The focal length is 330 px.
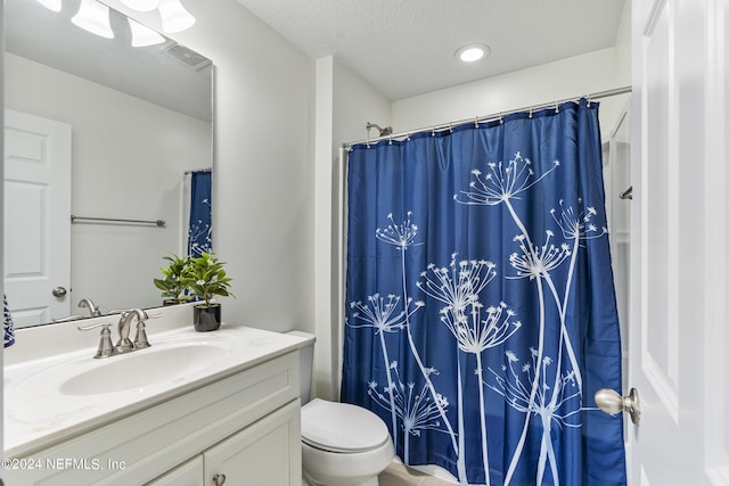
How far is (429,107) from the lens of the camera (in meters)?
2.50

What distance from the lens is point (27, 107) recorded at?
3.33ft

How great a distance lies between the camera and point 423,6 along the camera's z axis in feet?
5.29

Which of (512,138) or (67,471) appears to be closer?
(67,471)

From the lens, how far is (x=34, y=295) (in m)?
1.03

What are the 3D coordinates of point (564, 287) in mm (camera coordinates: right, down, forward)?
(878, 195, 1470)

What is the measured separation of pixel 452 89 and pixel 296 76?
1.14 meters

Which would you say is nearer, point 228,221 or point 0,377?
point 0,377

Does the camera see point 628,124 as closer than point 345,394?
Yes

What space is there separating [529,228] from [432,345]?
2.54 feet

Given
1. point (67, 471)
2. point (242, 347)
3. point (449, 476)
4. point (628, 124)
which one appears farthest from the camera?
point (449, 476)

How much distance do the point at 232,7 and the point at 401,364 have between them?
201cm

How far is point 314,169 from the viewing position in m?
2.08

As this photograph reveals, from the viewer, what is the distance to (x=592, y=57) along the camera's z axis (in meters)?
1.97

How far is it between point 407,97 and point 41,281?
2390 mm

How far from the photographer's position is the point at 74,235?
1124mm

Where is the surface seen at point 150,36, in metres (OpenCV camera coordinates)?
(-0.85, -0.82, 1.33)

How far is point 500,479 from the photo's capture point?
1.60 m

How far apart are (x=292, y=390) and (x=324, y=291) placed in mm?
874

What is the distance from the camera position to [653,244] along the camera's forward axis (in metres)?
0.61

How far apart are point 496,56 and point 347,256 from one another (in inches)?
59.4

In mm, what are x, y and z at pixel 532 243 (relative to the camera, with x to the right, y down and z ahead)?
(784, 0, 1562)

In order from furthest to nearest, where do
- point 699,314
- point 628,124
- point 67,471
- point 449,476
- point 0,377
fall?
point 449,476, point 628,124, point 67,471, point 699,314, point 0,377
